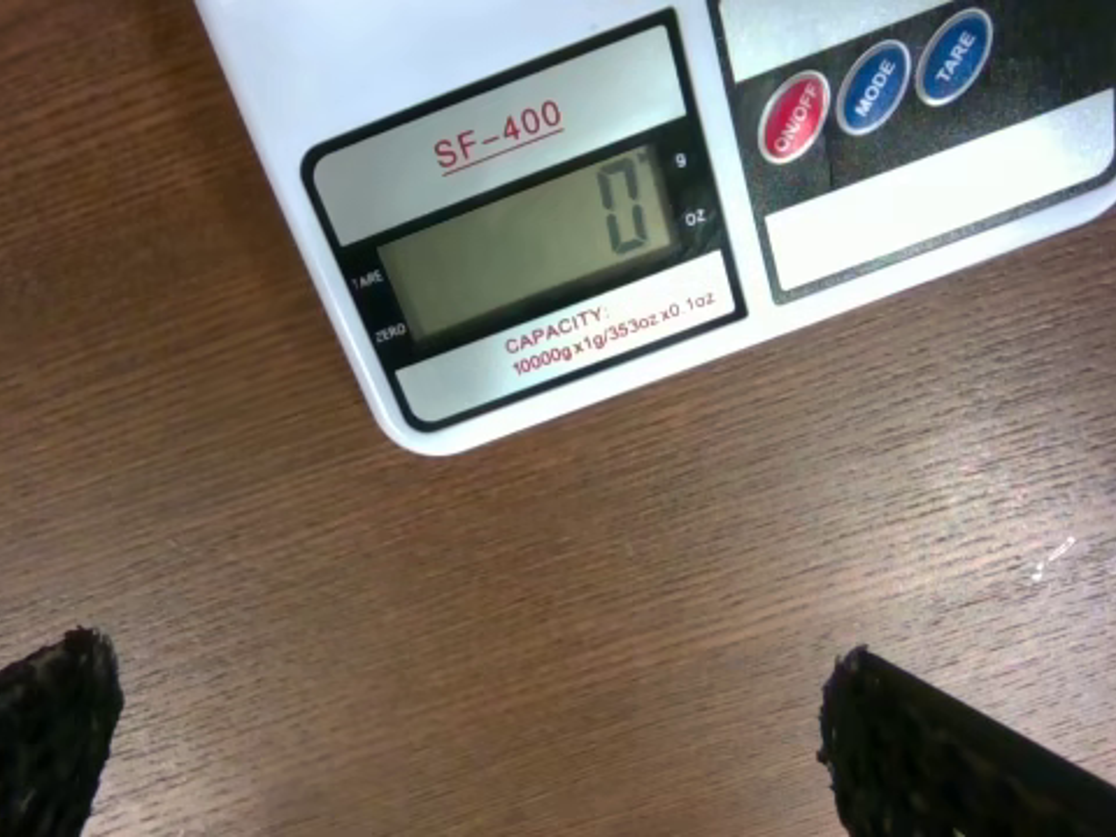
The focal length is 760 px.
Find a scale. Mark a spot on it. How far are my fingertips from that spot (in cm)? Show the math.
Where the fingertips would meet: at (477, 688), depth: about 9.5 cm
Scale: at (605, 187), depth: about 13.6 cm
Forward = object depth - fingertip depth = 13.6 - 9.5 = 4.1 cm
Right of the fingertips: about 2.3 cm
Down from the fingertips: about -7.6 cm
Straight-line distance = sqrt(forward^2 + right^2 + down^2) = sqrt(4.1^2 + 2.3^2 + (-7.6)^2) = 8.9 cm
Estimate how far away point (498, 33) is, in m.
0.126
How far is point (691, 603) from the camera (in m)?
0.176
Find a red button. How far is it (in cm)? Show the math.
Position in the image: (796, 112)
Opposite edges: (768, 107), (822, 128)
Span in pixels = sqrt((822 - 768)^2 + (128 - 107)^2) = 58 px
Physical span: about 1.1 cm
Distance = focal length * physical span / span in pixels = 760 * 1.1 / 58 = 14.4 cm
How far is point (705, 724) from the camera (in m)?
0.183
